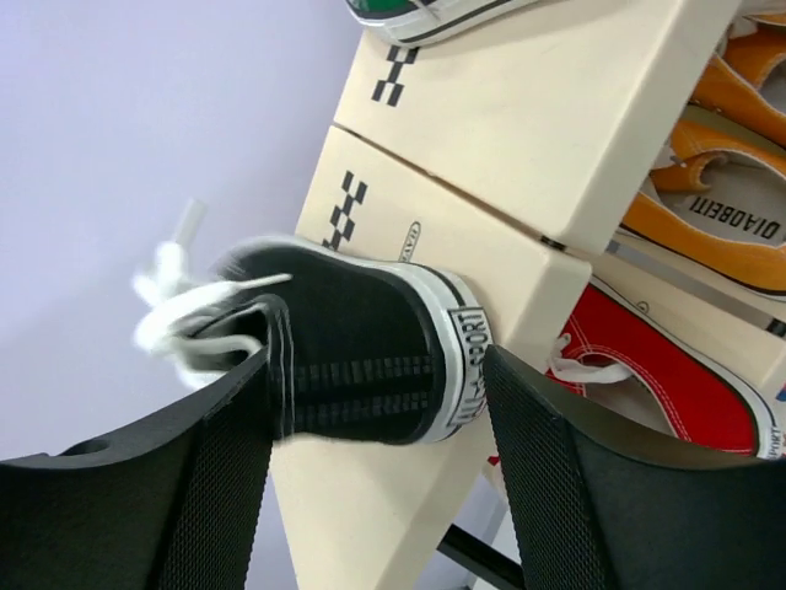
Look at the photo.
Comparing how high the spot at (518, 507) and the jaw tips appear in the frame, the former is lower.
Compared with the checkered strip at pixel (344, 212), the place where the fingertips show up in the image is lower.
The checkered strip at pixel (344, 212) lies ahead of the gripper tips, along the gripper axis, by 15.9 cm.
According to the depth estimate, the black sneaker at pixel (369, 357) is 14.2 cm from the camera.
